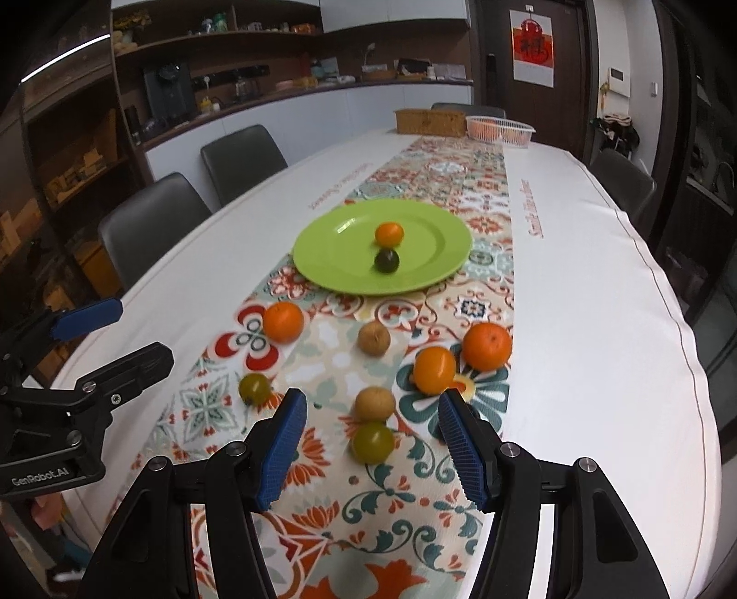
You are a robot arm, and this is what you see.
What's the depth to the spot at (250, 184)?
101.2 cm.

camera to the spot at (162, 168) longer than camera to the spot at (362, 412)?
Yes.

Which of the two, the spot at (362, 255) or the spot at (507, 350), is further from the camera?
The spot at (362, 255).

Which is nearer to the camera, would you say: the spot at (496, 295) or the spot at (173, 224)?
The spot at (496, 295).

I'd like to know the distance between the spot at (362, 255) and the spot at (173, 224).
77.1 cm.

